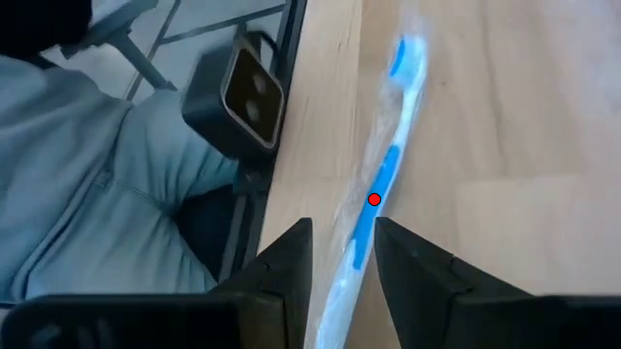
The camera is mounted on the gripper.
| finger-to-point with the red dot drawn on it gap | 3.5 cm. |
